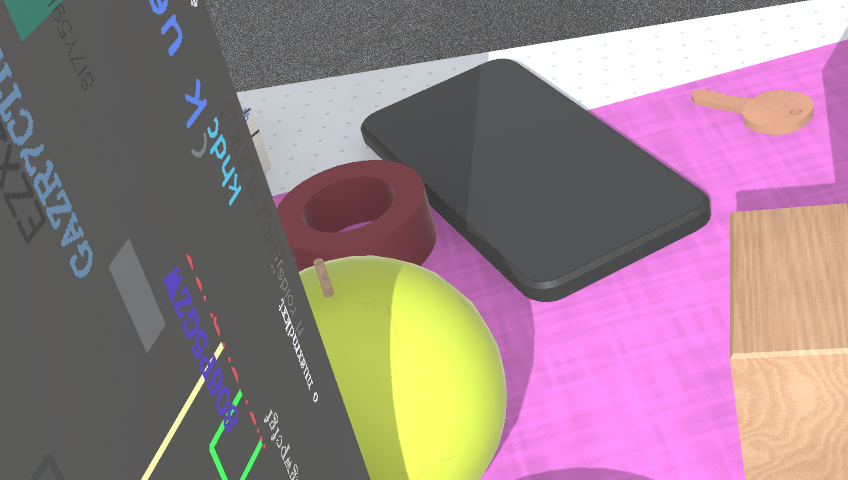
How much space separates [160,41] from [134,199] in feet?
0.085

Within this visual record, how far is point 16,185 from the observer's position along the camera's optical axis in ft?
0.596

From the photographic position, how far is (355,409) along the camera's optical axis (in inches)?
12.66

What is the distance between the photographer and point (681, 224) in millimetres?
434

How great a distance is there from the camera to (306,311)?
10.38 inches

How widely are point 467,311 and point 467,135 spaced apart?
16.6 cm

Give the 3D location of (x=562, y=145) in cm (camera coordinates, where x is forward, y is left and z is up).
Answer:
(48.3, -4.8, 3.3)

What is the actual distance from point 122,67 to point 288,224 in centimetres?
25.7

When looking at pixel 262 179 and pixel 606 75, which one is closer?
pixel 262 179

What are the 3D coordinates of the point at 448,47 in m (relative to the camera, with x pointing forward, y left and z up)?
(2.086, -0.037, 0.290)

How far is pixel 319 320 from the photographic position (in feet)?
1.092

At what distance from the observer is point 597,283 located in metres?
0.430

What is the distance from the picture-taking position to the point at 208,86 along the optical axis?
0.753 feet

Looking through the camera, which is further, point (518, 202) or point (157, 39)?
point (518, 202)

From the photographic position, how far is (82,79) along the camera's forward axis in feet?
0.642

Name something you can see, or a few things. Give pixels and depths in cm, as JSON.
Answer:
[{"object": "phone", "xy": [535, 178], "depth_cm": 47.0}]

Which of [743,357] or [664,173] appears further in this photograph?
[664,173]

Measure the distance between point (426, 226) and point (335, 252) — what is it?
0.034m
